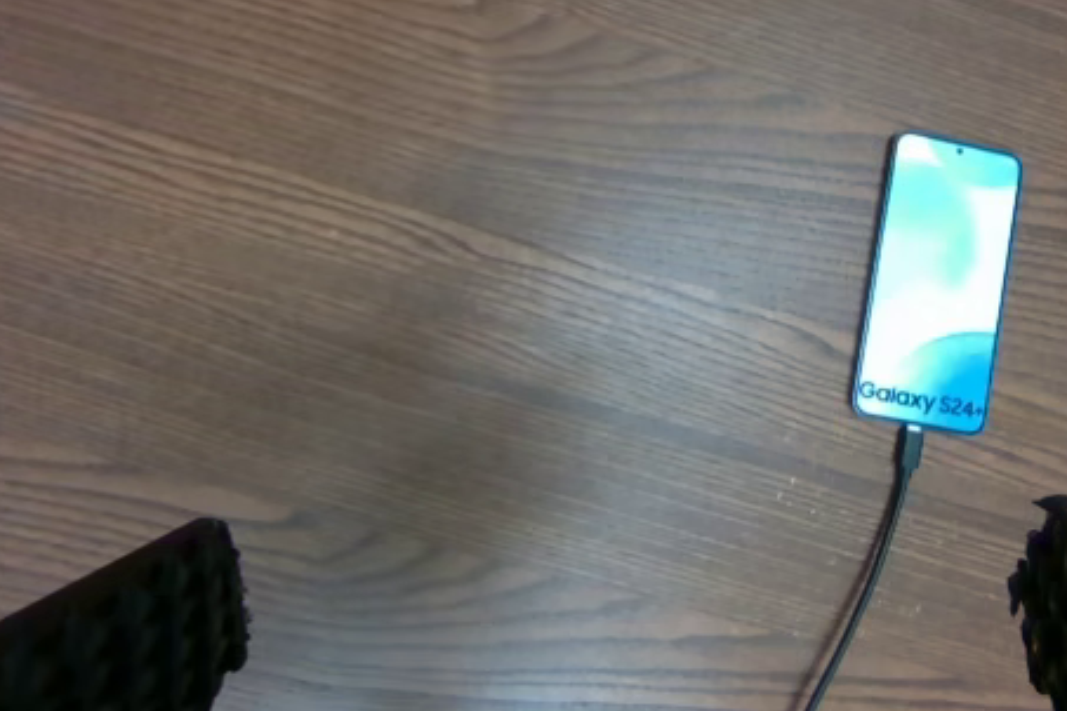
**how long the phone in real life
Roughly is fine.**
156 millimetres

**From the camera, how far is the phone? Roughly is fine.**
412 millimetres

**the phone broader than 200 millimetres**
No

